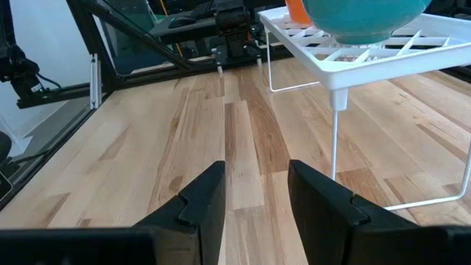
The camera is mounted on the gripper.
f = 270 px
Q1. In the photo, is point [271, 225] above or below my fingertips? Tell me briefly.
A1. In the photo, point [271, 225] is below the fingertips.

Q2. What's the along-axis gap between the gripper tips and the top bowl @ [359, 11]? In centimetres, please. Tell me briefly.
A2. 12 cm more.

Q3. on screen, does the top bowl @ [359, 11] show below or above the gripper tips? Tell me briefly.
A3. In the shot, the top bowl @ [359, 11] is above the gripper tips.

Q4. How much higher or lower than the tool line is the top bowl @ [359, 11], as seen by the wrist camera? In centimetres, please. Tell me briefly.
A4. Looks like 7 cm up.

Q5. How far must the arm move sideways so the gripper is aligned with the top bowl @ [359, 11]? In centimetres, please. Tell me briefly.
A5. Something like 8 cm to the right.

